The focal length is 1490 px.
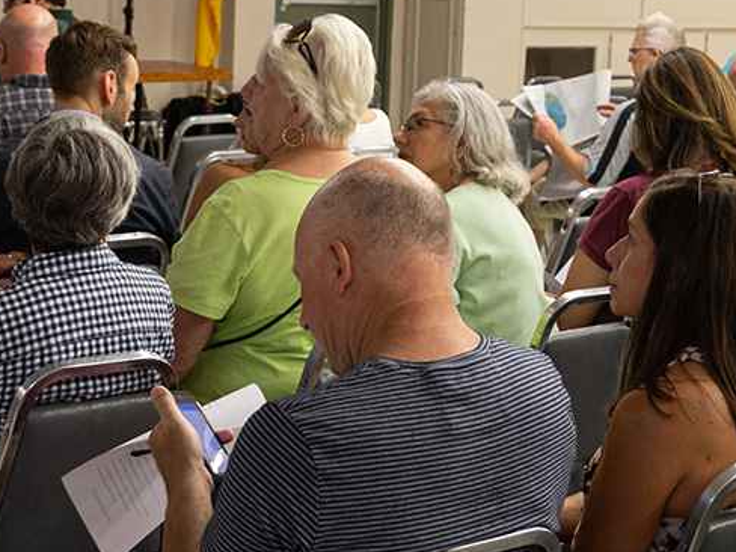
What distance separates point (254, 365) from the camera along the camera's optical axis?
2.91m

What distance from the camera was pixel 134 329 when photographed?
2512 mm

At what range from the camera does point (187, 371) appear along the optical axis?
2.93m

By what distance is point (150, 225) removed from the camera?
11.7 feet

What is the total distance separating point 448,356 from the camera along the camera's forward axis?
190 cm

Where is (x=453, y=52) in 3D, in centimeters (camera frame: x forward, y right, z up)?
(1055, 61, 159)

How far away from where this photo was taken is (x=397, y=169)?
2008mm

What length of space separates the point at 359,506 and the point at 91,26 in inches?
103

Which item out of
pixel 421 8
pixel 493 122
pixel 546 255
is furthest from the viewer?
pixel 421 8

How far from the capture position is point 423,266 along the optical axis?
1.93 m

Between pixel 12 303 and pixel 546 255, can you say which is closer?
pixel 12 303

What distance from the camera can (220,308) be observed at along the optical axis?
2.83 meters

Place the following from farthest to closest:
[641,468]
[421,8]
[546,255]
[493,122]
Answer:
[421,8], [546,255], [493,122], [641,468]

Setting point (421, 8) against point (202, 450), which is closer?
point (202, 450)

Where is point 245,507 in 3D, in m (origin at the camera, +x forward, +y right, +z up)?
(1.77, -0.14, -0.26)

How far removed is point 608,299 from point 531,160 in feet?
13.4

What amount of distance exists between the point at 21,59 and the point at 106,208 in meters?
2.36

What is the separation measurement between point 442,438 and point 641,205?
63 cm

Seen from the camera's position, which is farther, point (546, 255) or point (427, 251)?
point (546, 255)

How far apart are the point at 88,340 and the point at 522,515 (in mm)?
843

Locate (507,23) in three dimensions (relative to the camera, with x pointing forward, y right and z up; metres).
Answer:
(10.61, 1.00, 1.81)

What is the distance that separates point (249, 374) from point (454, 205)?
60cm

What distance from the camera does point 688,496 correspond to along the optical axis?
2077mm
